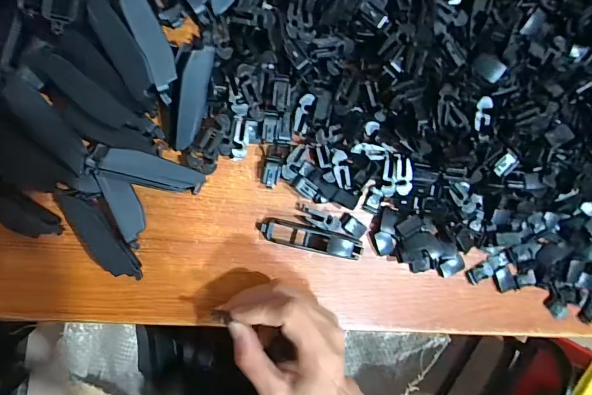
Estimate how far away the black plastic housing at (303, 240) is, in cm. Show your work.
Edge pixels: (256, 226), (362, 249)
Actual size: about 8.0 cm
Size in pixels = sqrt((362 - 256)^2 + (249 - 226)^2) = 108 px
Focal length: about 370 px
Distance = focal length * actual size / size in pixels = 370 * 8.0 / 108 = 27.4 cm
